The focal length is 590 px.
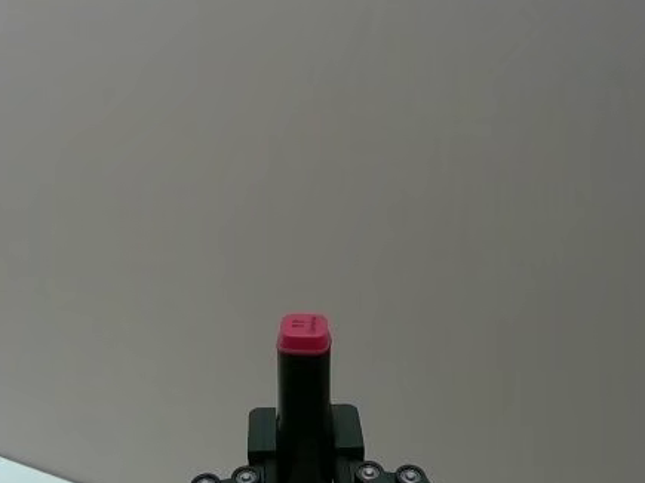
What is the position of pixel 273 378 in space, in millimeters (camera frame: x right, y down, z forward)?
(-32, 89, 374)

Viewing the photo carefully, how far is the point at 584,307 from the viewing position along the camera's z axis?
12.01 inches

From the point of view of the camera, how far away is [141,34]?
353 mm

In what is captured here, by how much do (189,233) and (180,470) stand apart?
178 millimetres

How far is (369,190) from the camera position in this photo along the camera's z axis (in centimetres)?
32.8

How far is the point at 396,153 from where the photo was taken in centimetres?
31.9

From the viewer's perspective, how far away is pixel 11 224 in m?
0.420

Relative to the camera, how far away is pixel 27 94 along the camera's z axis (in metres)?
0.391

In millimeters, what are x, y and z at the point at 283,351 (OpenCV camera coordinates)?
(-9, 26, 139)

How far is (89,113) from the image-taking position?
14.87 inches

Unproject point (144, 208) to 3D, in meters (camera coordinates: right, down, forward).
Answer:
(-0.117, -0.022, 0.379)

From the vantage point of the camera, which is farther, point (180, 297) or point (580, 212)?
point (180, 297)

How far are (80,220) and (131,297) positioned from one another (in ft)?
0.212

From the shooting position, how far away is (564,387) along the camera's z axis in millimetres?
317

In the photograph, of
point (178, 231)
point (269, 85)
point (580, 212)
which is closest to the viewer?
point (580, 212)

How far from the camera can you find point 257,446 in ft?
0.467

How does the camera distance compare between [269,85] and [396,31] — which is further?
[269,85]

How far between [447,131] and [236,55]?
12.8 centimetres

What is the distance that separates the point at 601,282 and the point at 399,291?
103mm

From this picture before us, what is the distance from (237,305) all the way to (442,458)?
0.155 meters

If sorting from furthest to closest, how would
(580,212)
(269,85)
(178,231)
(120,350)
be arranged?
1. (120,350)
2. (178,231)
3. (269,85)
4. (580,212)

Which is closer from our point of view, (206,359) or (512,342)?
(512,342)

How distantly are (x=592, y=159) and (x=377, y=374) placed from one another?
16.6cm
